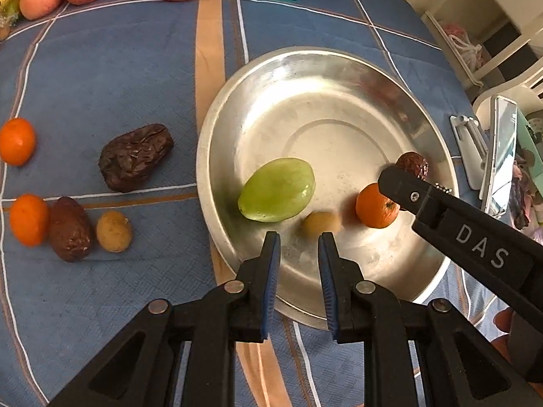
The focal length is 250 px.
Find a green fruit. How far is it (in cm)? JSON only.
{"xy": [278, 189], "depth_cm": 15.0}
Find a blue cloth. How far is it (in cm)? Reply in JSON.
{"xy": [120, 56], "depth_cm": 16.6}
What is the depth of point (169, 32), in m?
0.190
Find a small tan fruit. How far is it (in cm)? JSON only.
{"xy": [320, 223], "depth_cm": 17.4}
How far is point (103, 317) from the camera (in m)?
0.109
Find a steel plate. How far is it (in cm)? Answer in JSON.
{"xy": [227, 114], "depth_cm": 16.2}
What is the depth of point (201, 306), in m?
0.064
